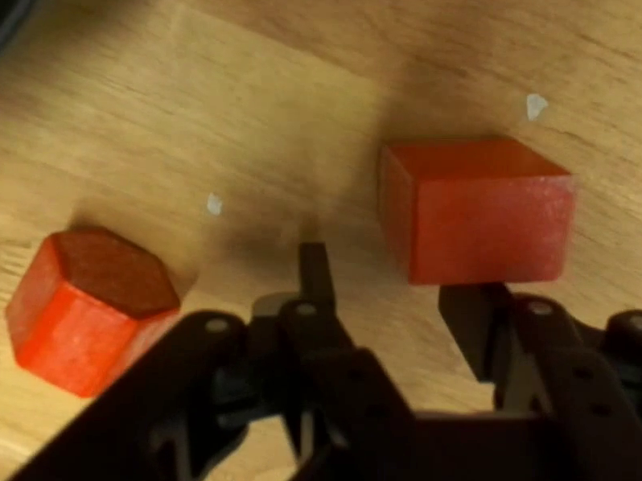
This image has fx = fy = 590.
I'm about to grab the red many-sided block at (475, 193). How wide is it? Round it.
Approximately 5 cm.
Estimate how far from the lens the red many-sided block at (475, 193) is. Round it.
Approximately 13 cm.
